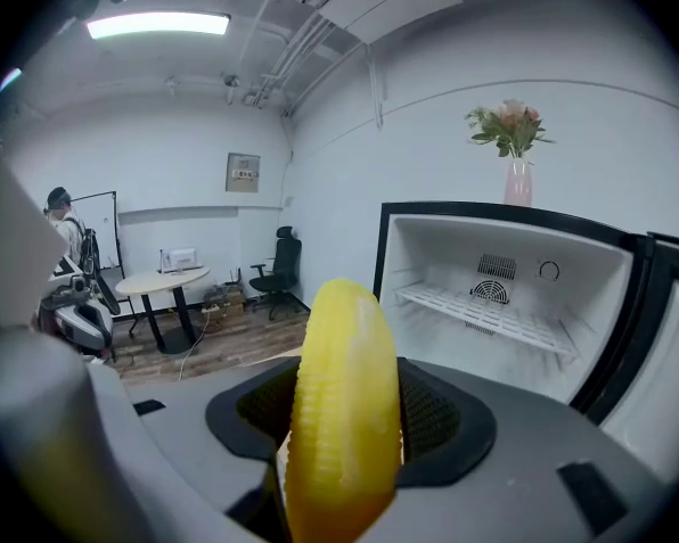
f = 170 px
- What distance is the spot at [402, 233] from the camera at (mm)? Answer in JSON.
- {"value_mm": 326}
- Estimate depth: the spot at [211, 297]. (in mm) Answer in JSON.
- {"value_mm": 2078}
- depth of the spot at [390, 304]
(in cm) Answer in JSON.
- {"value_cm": 36.4}
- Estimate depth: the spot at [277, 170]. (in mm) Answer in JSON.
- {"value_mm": 2425}
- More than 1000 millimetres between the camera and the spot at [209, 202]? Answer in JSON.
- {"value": true}
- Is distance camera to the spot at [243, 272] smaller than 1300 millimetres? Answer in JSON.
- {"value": false}
